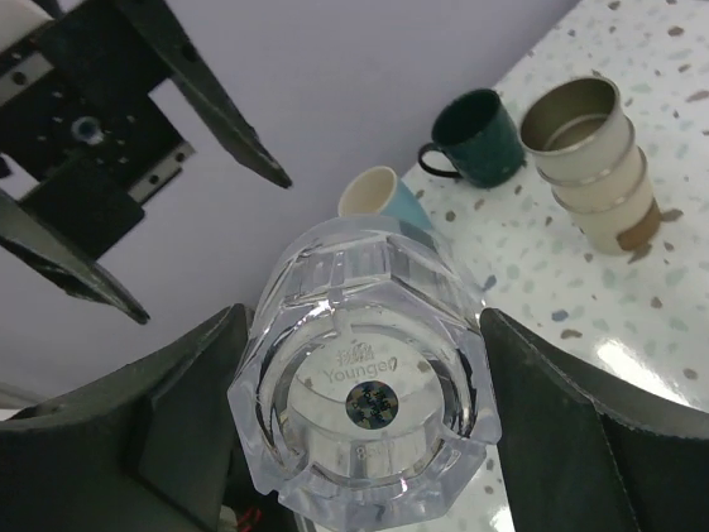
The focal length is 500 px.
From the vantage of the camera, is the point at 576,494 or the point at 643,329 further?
the point at 643,329

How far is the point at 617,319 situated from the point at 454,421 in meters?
0.368

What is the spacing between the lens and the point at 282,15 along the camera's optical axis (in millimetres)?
592

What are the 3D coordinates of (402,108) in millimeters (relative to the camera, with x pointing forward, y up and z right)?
(711, 227, 69)

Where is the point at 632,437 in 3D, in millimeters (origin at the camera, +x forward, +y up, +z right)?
(64, -23, 36)

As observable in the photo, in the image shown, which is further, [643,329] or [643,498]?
[643,329]

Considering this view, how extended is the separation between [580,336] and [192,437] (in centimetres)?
41.0

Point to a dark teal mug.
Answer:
(474, 138)

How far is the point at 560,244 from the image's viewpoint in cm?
49.9

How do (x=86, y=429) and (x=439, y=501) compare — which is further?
(x=439, y=501)

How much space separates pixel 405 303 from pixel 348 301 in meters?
0.013

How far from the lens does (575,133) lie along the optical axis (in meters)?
0.421

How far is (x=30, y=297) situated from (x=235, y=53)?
0.418m

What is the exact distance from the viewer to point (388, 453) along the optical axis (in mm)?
123

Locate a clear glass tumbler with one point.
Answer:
(367, 406)

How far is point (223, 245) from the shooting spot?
2.392ft

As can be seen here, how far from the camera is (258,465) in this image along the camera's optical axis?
123 mm

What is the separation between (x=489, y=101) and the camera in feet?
1.862

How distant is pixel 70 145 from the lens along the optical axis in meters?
0.254
